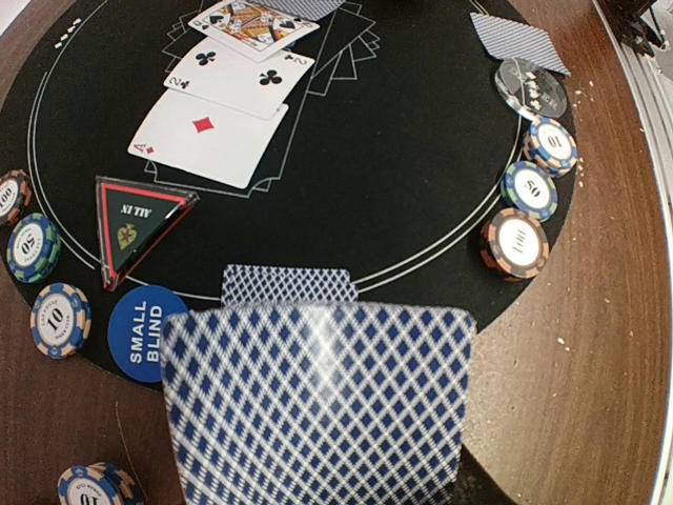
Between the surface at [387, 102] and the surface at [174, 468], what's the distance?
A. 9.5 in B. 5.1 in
A. 9.5 in

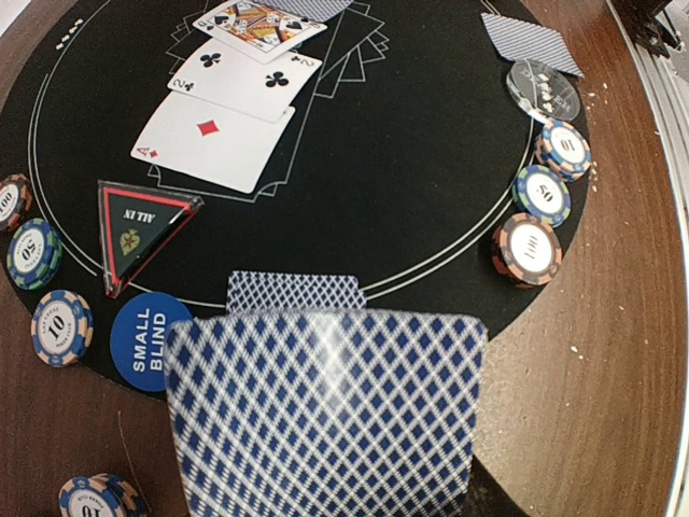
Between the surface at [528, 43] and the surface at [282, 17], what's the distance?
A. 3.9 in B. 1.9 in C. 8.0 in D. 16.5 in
C. 8.0 in

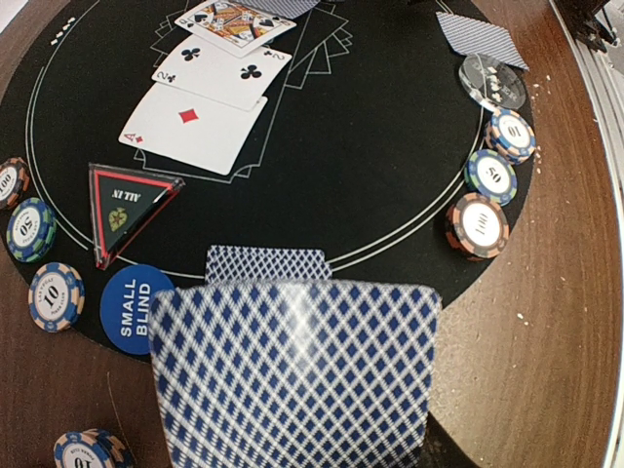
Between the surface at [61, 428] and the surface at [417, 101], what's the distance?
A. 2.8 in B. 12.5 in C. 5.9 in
B. 12.5 in

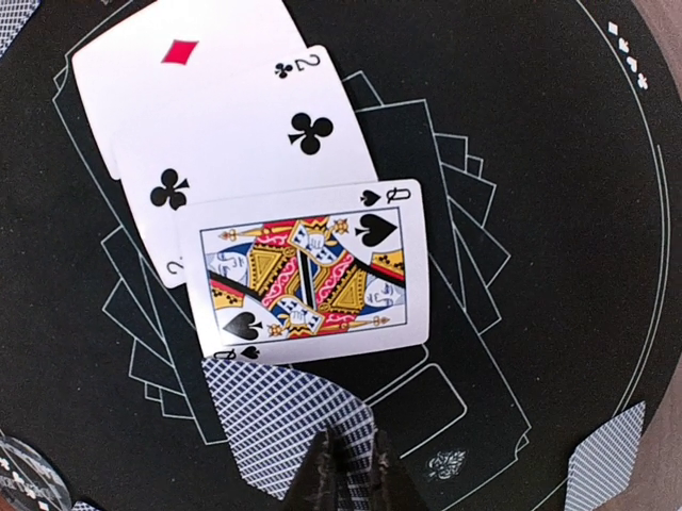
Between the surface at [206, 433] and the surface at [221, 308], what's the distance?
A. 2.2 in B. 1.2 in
A. 2.2 in

